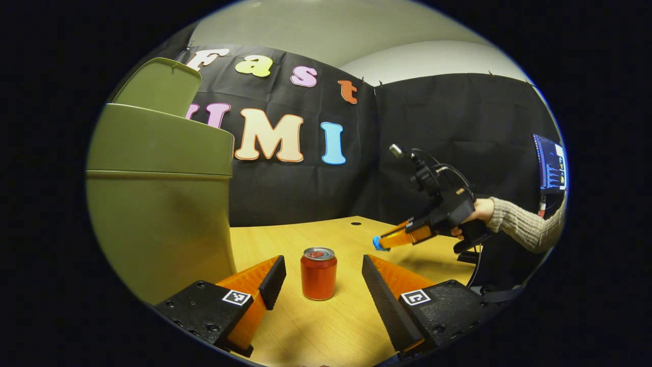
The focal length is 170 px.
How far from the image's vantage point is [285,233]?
601 mm

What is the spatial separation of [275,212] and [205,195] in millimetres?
669

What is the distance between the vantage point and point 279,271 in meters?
0.116

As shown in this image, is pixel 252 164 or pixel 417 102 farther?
pixel 417 102

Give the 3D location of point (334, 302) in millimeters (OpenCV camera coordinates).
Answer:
(17, 249, 226)

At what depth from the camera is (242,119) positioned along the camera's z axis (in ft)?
2.084

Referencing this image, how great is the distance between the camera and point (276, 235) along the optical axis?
1.865 feet

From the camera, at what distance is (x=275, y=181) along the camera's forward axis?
74.0 centimetres

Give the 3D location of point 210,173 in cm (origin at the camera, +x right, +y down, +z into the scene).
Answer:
(-9.2, -1.0, 10.4)

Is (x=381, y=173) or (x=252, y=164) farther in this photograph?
(x=381, y=173)

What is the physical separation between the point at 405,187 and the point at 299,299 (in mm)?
912

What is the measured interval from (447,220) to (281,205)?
2.287 feet

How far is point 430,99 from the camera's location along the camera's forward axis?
2.496 ft

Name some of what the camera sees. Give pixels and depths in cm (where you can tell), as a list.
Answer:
- knit sleeve [527, 229]
- red pop can [318, 273]: 23.0 cm
- olive garbage bin [158, 203]

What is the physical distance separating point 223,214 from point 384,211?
1.049 m

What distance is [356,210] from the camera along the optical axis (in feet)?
3.359

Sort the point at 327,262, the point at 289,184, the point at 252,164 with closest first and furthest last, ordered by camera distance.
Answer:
the point at 327,262 < the point at 252,164 < the point at 289,184

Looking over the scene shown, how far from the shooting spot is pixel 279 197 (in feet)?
2.462
